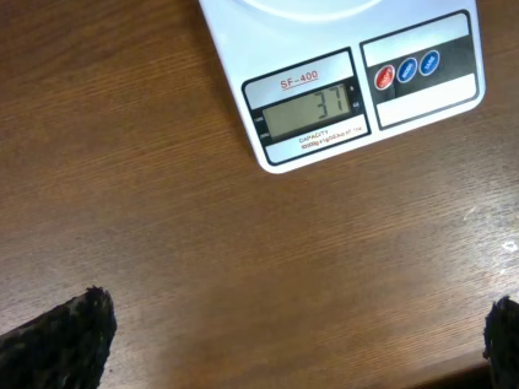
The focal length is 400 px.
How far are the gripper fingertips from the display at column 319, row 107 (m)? About 0.167 m
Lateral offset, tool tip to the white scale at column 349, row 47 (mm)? Right 25 mm
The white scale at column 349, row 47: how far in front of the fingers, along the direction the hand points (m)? About 0.172 m
